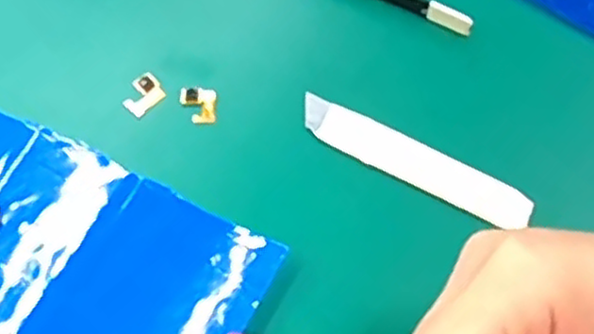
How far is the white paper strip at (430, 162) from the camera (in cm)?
30.1
